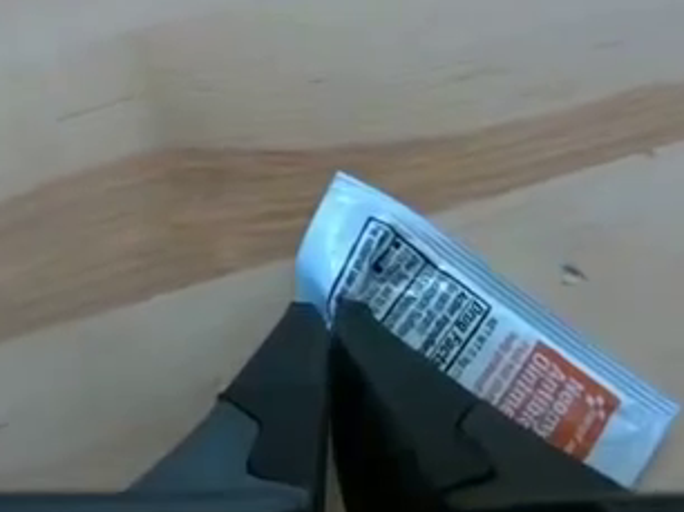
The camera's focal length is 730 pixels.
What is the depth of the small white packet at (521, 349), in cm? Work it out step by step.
True size ≈ 6.1 cm
Endpoints: (309, 228), (664, 431)
Apparent size = √((664 - 309)² + (431 - 228)²) = 409 px
Distance = focal length · true size / apparent size = 730 · 6.1 / 409 = 10.9 cm
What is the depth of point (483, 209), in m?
0.114
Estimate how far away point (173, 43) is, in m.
0.115
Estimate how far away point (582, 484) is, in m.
0.059
